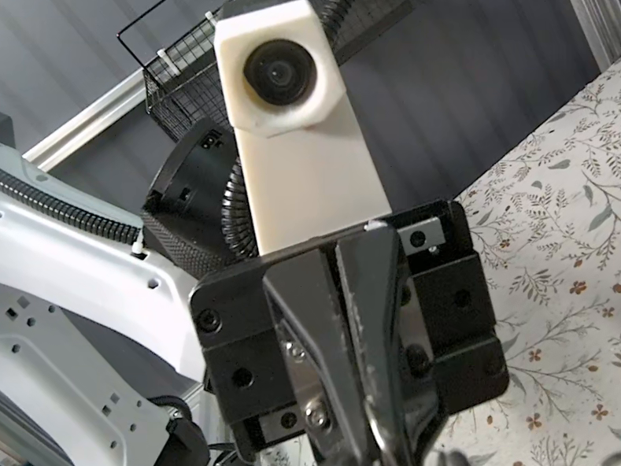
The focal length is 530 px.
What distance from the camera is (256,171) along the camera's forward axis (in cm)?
18.1

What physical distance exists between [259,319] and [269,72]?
7.6 centimetres

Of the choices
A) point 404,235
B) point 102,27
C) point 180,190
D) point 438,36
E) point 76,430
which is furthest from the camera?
point 438,36

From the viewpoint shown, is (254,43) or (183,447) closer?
(254,43)

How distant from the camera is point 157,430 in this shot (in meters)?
0.499

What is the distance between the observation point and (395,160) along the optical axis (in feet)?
2.623

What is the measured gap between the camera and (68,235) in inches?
13.33

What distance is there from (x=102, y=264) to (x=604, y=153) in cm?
56.0

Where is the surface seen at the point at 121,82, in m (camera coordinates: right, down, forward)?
(-0.232, -0.183, 0.708)

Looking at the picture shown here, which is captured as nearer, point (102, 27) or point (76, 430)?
point (76, 430)

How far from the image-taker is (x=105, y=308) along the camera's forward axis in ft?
1.115

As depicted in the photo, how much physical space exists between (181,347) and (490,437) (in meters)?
0.278

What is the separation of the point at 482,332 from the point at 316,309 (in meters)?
0.076

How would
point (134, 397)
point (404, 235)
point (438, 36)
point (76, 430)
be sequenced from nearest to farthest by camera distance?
1. point (404, 235)
2. point (76, 430)
3. point (134, 397)
4. point (438, 36)

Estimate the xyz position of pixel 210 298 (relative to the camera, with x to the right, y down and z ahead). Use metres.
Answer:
(-0.030, 0.019, 0.183)

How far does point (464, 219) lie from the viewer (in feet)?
0.626

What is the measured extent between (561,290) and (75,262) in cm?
42.0

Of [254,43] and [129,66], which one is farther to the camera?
[129,66]

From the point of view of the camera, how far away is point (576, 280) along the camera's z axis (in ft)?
1.638

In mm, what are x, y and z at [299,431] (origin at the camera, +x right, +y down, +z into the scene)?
(-2, 65, 198)

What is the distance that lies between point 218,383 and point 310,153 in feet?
0.259

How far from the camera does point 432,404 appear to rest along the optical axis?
166 millimetres

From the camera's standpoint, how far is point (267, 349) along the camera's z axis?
0.190m
